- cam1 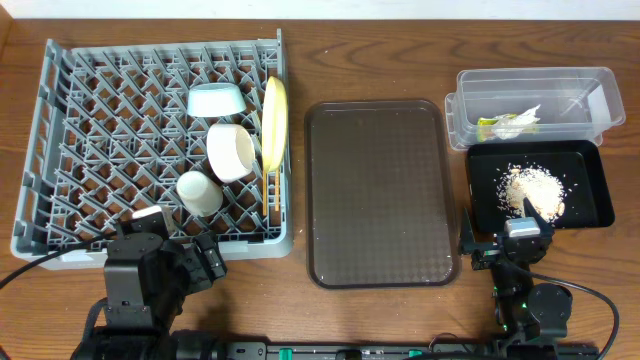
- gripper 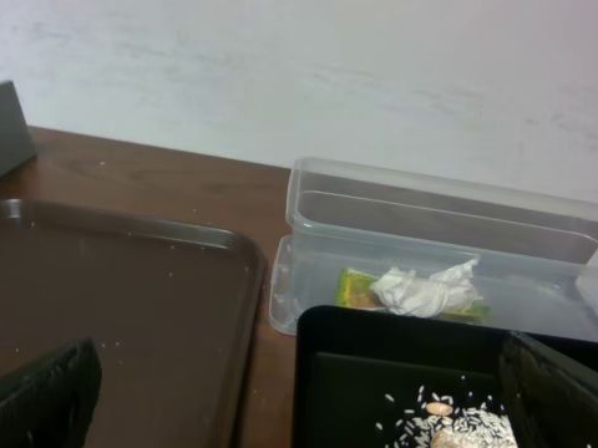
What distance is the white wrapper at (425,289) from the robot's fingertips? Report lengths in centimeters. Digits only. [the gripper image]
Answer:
23.9
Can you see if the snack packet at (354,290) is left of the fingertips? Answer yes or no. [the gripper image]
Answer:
no
